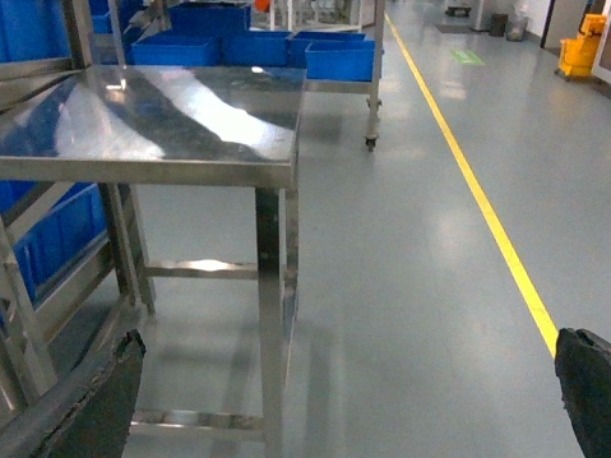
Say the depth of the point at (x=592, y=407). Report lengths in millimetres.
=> 89 millimetres, roughly.
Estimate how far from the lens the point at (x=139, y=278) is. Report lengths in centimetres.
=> Its depth is about 155.9 centimetres.
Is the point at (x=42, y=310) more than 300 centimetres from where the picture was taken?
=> No.
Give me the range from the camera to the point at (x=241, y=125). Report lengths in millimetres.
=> Roughly 888 millimetres from the viewpoint.
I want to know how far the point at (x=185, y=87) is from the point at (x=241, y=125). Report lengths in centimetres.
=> That's roughly 30.4 centimetres.
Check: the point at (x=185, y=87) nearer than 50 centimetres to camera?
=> No.
